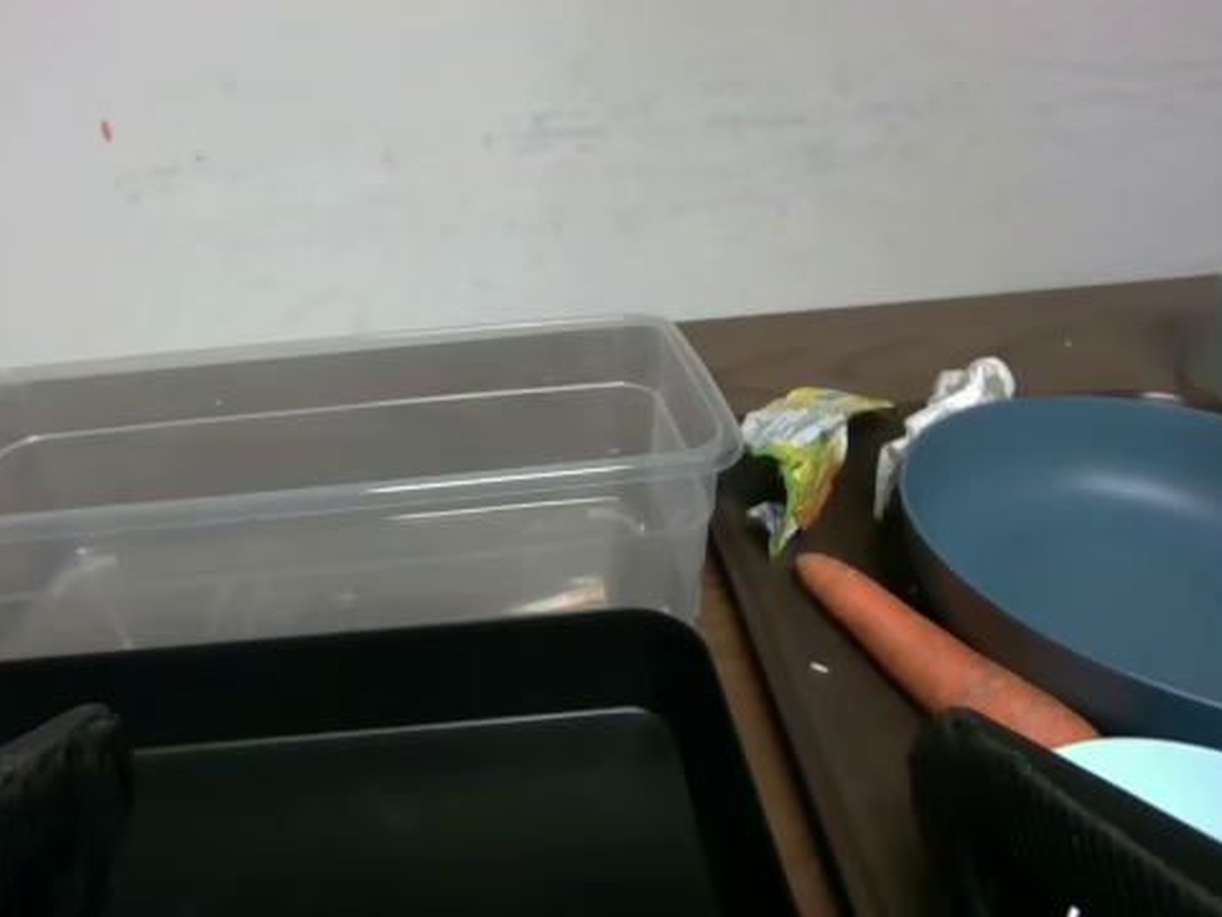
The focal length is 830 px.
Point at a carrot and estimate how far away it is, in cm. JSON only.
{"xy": [948, 676], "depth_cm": 28.4}
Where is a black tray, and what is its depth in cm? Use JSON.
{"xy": [462, 767], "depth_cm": 28.7}
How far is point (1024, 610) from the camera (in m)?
0.333
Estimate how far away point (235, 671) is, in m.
0.290
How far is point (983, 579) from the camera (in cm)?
34.8
